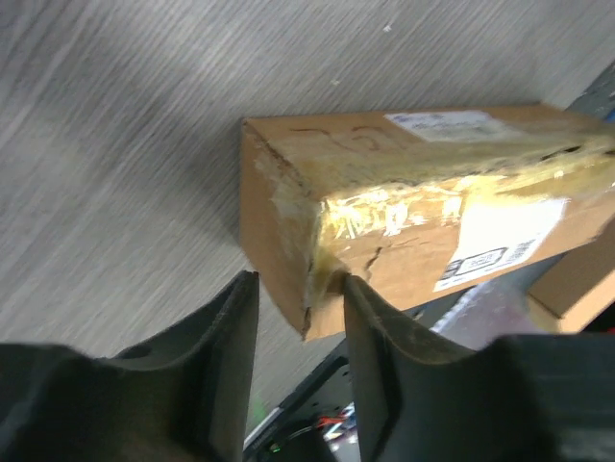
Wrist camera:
Operator: Need depth of point (324, 182) from the camera. Measure in millimeters. Leave out the unit.
Robot: 125
Operator: Check which of point (532, 254) and point (33, 89) is farther from the camera.
Robot: point (532, 254)
Operator: I'd like to know which is nearer the camera: point (553, 207) or point (300, 63).
Robot: point (300, 63)
Operator: What's the length of the vector from point (324, 182) to point (532, 254)? Measure in millimeters. Leave out the unit.
Robot: 154
Operator: Tell me if point (461, 201) is beyond 100 millimetres from the camera. Yes or no?
Robot: Yes.
Operator: Camera-to-point (32, 272) range? Measure in millimeters. Leave out the unit.
Robot: 157
Operator: How much is the distance from point (461, 201) to point (300, 63)? Measure in millimeters. Leave out the unit.
Robot: 91
